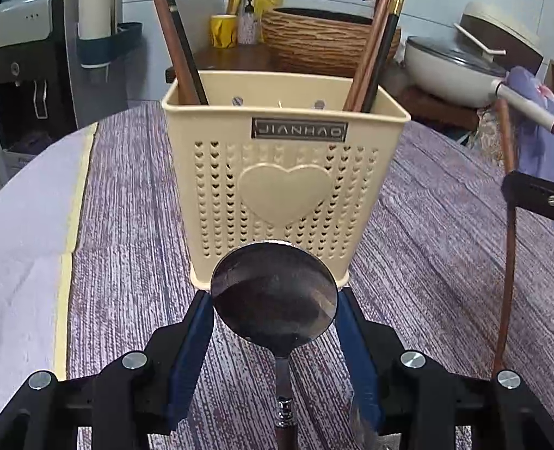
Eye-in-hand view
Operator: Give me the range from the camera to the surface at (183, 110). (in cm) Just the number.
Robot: 15.9
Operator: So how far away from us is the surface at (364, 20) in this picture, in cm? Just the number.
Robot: 86.0
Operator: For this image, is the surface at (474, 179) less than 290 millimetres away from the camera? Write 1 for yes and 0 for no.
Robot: 0
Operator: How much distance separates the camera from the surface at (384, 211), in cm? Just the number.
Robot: 35.8
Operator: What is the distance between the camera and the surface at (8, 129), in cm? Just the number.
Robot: 67.4
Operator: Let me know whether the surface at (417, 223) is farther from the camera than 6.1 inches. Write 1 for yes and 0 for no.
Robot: 1
